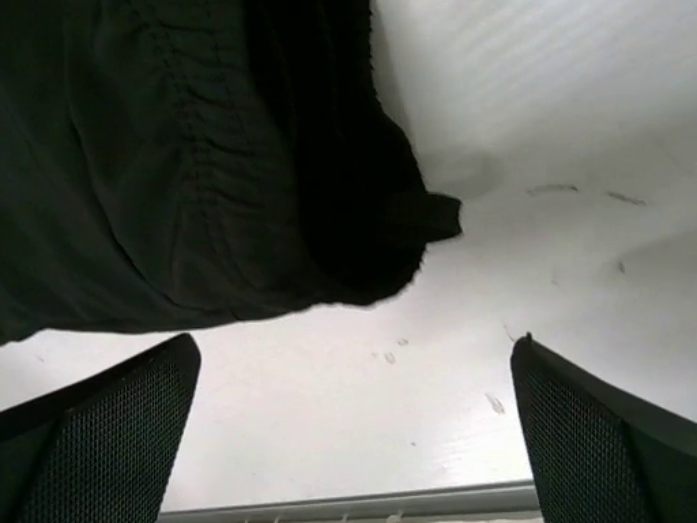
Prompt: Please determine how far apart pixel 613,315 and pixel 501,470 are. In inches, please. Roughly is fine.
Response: 5 inches

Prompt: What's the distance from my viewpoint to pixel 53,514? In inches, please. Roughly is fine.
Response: 3 inches

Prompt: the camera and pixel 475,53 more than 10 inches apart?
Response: nope

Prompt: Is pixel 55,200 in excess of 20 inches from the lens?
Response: nope

